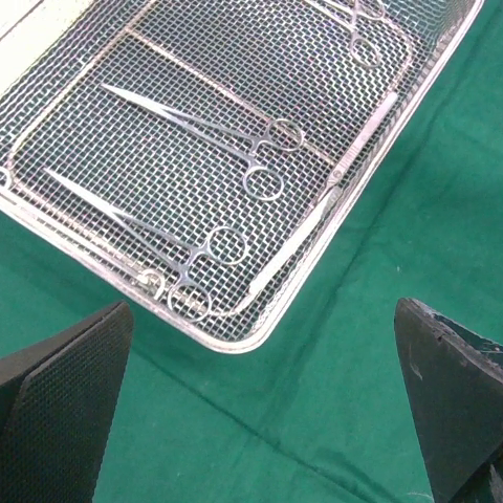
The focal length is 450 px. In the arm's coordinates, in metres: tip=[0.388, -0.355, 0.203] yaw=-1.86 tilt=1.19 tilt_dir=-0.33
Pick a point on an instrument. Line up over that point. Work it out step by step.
Instrument: pixel (358, 44)
Where the gripper would land: (244, 347)
Error right in the picture ≈ 0.099 m
Error up in the picture ≈ 0.267 m
Picture right, in the arm's axes = (cos(yaw), sin(yaw)) = (cos(-1.86), sin(-1.86)) = (-0.285, -0.958)
Picture up, in the arm's axes = (-sin(yaw), cos(yaw)) = (0.958, -0.285)
Move = error right * picture right + error up * picture up = 0.099 * (-0.285, -0.958) + 0.267 * (0.958, -0.285) = (0.228, -0.171) m
Goal = tip + move = (0.388, -0.355) + (0.228, -0.171) = (0.616, -0.526) m
Distance to move = sqrt(0.228^2 + (-0.171)^2) = 0.285 m
Lined up before moving (within 0.02 m)? 0.285 >= 0.02, so no
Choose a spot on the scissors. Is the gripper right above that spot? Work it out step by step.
Scissors: pixel (117, 215)
Where the gripper would land: (244, 347)
Error right in the picture ≈ -0.090 m
Error up in the picture ≈ 0.098 m
Picture right, in the arm's axes = (cos(yaw), sin(yaw)) = (cos(-1.86), sin(-1.86)) = (-0.285, -0.958)
Picture up, in the arm's axes = (-sin(yaw), cos(yaw)) = (0.958, -0.285)
Move = error right * picture right + error up * picture up = -0.090 * (-0.285, -0.958) + 0.098 * (0.958, -0.285) = (0.120, 0.058) m
Goal = tip + move = (0.388, -0.355) + (0.120, 0.058) = (0.508, -0.297) m
Distance to move = sqrt(0.120^2 + 0.058^2) = 0.133 m
Lined up (within 0.02 m)? 0.133 >= 0.02, so no
